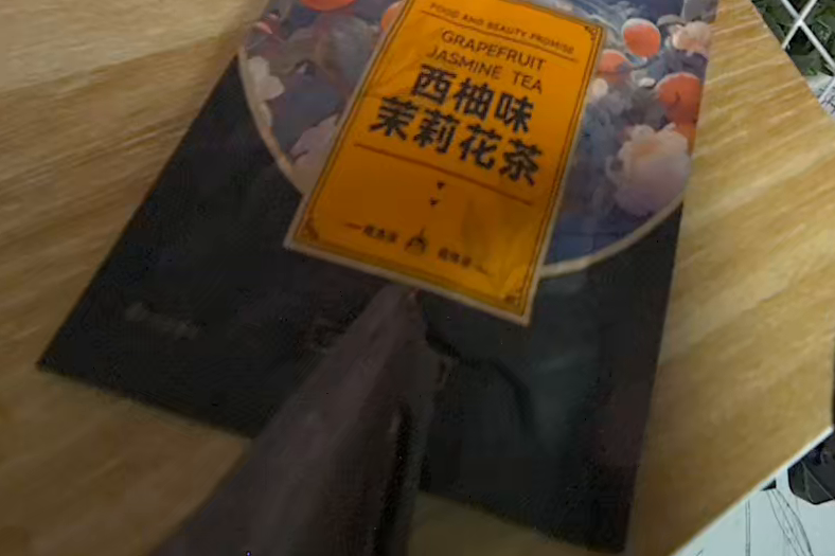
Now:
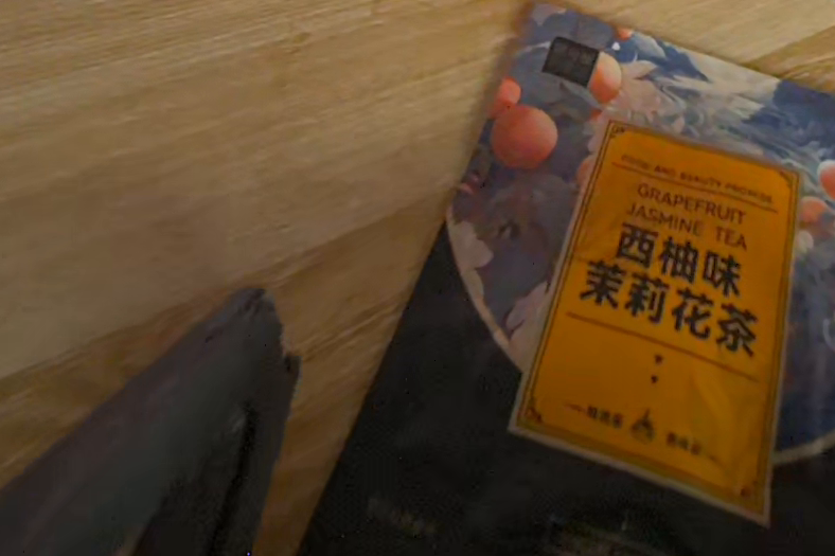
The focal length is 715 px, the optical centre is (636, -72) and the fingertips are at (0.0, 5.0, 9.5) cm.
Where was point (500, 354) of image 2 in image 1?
[282, 178]
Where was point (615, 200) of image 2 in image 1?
[417, 44]
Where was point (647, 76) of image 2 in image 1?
out of view
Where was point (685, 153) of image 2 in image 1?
[494, 4]
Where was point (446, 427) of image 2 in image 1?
[219, 241]
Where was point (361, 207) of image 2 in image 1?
[161, 34]
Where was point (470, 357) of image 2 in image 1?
[250, 179]
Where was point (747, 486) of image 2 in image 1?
[512, 293]
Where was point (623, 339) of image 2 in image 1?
[408, 167]
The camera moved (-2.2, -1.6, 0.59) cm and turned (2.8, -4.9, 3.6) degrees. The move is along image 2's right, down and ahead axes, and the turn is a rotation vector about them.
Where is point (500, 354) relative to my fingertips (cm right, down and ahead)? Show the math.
Match in image 1: (282, 178)
Lens distortion: small, but non-square pixels can throw off triangulation
Depth by eye ~ 10.6 cm
Right of the camera ~ -2.0 cm
Down from the camera ~ 5.9 cm
From the fingertips = (right, down, depth) - fingertips = (-2.0, 5.9, 10.6) - (0.0, 5.0, 9.5) = (-2.0, 0.9, 1.1) cm
Between the fingers? maybe
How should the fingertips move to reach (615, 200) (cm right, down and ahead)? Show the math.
Match in image 1: (417, 44)
Lens distortion: small
With the camera's turn undone = (417, 44) rotated by (-2.8, 4.9, -3.6) degrees = (489, 89)
Disparity in x = 489 - 615 = -126 px
Pixels from centre = 489 - 636 = -147 px
Depth = (focal length * move right - pixels from centre * move ahead) / disparity = (715 * (-2.2) - (-147) * 0.59) / (-126) = (-1573 - (-86.73)) / (-126) = -1486.27 / (-126) = 11.8 cm
Right of the camera ~ -0.3 cm
Down from the camera ~ 4.2 cm
From the fingertips = (right, down, depth) - fingertips = (-0.3, 4.2, 11.8) - (0.0, 5.0, 9.5) = (-0.3, -0.8, 2.3) cm
Between the fingers? no
